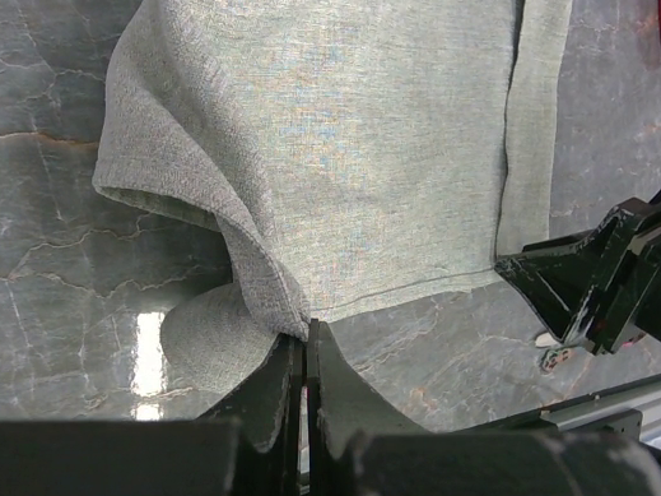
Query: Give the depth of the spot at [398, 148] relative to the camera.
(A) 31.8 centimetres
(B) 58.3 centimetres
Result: (A)
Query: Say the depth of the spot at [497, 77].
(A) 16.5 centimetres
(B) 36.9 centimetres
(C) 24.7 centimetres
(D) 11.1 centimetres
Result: (B)
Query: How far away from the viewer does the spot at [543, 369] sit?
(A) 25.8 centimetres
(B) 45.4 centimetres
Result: (B)
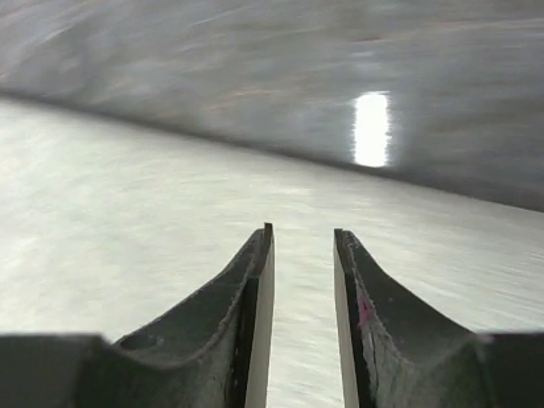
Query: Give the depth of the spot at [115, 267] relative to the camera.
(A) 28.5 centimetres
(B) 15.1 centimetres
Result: (A)
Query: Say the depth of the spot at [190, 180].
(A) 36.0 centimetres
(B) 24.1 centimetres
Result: (B)
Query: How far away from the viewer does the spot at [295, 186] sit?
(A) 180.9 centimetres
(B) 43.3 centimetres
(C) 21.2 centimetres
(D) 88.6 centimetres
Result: (C)
